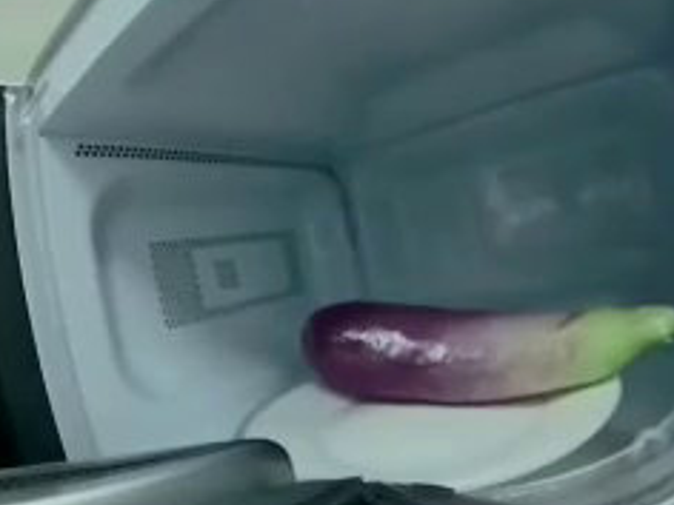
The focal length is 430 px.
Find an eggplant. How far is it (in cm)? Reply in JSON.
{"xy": [369, 352], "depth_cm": 18.0}
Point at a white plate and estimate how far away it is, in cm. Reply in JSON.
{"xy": [375, 435], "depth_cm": 15.7}
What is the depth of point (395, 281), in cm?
37.8
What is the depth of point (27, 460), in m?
0.158
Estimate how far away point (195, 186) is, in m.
0.257
